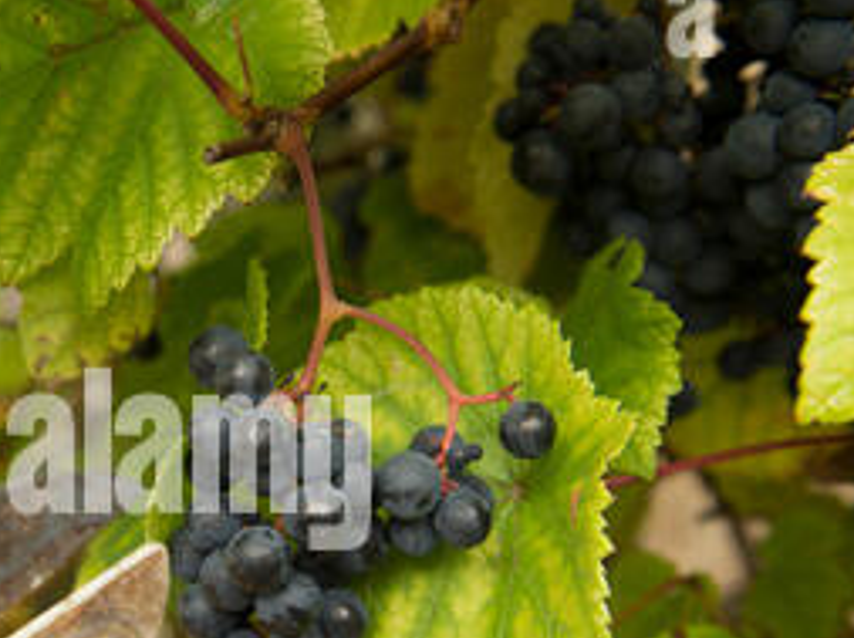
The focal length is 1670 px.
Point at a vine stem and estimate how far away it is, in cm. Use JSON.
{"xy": [352, 312], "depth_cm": 35.9}
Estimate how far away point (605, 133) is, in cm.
38.2
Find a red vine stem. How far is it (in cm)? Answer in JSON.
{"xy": [730, 457], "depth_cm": 40.2}
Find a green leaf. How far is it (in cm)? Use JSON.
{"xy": [454, 619], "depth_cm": 34.9}
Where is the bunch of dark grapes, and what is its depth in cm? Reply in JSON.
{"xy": [305, 497], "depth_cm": 33.2}
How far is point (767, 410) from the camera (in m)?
0.438
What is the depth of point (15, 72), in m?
0.369
